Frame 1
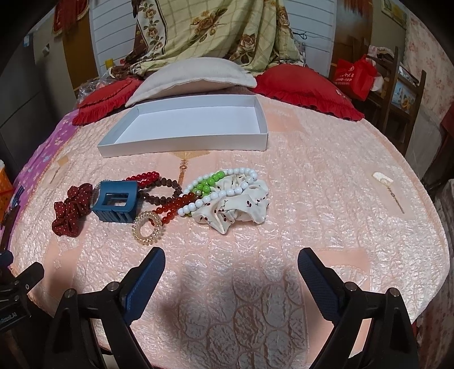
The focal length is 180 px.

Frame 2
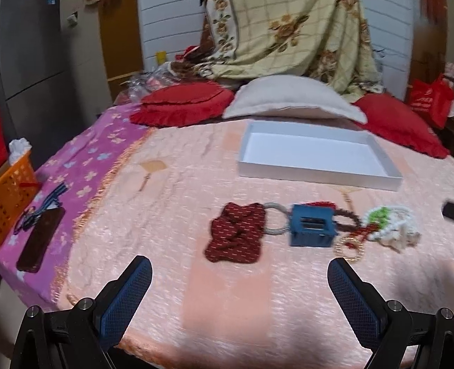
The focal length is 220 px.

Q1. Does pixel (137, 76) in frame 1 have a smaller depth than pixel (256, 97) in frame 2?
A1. No.

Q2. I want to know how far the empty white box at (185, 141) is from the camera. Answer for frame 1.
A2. About 10.7 inches.

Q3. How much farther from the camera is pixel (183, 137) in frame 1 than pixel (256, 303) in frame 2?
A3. 2.2 inches.

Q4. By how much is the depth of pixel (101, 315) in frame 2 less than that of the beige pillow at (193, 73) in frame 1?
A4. 14.0 inches.

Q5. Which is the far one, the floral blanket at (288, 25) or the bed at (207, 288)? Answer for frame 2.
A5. The floral blanket.

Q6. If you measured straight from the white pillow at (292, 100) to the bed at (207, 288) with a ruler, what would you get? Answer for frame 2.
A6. About 21.4 inches.

